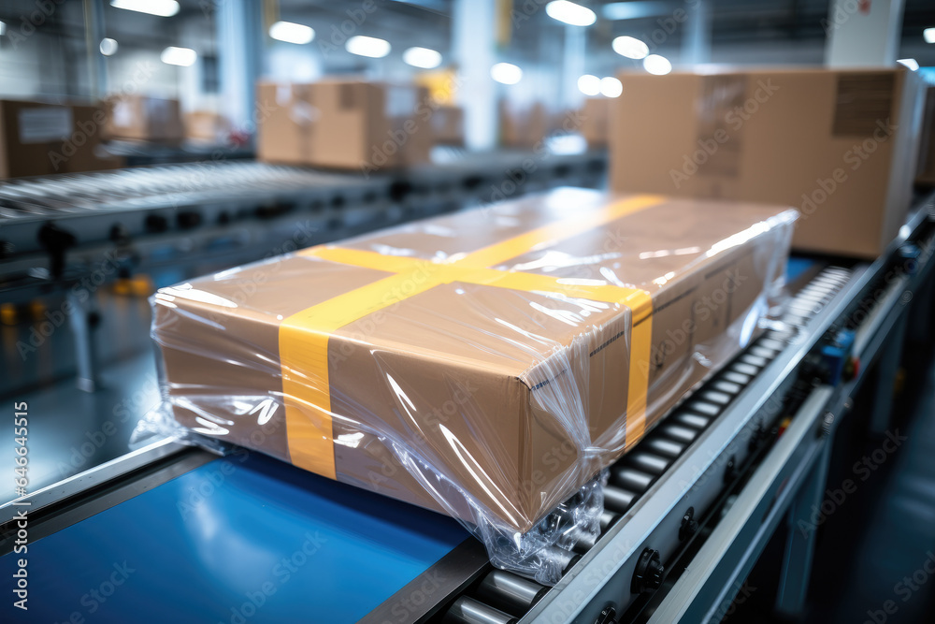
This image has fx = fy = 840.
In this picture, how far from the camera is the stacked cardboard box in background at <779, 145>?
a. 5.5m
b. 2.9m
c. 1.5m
c. 1.5m
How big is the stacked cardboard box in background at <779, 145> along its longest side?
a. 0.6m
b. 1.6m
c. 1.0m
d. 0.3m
a. 0.6m
